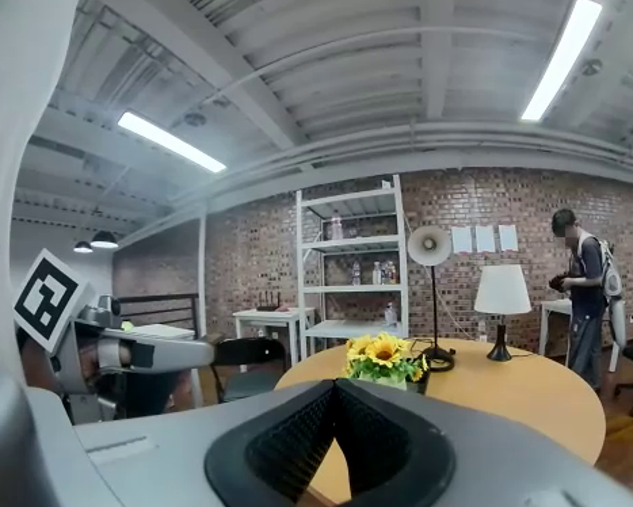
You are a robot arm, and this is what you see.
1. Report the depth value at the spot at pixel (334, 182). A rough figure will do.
~263 cm
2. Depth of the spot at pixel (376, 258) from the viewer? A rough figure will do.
~228 cm
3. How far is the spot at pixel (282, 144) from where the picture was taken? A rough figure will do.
~225 cm
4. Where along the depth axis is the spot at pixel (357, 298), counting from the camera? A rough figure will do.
~229 cm
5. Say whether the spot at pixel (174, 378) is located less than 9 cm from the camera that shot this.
no
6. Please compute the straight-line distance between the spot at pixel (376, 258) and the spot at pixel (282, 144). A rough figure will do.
~170 cm
